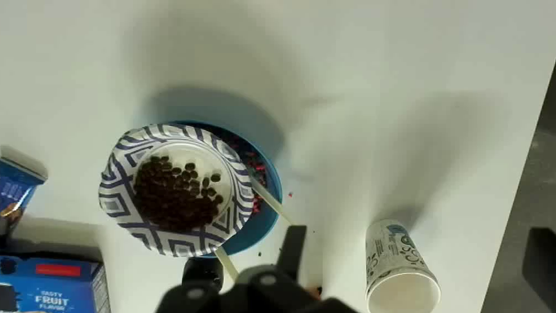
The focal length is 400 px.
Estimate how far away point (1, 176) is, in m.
0.47
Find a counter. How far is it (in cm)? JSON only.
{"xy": [452, 44], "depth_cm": 44.8}
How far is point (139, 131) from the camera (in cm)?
38.7
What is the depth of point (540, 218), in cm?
157.7
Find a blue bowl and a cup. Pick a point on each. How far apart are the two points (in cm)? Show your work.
Blue bowl: at (256, 228), depth ≈ 49.4 cm
Cup: at (396, 249), depth ≈ 50.7 cm
Gap in the image plane ≈ 17.5 cm
Depth gap = 50.7 - 49.4 = 1.3 cm
Straight-line distance = sqrt(gap in the image plane^2 + depth gap^2) = sqrt(17.5^2 + 1.3^2) = 17.5 cm
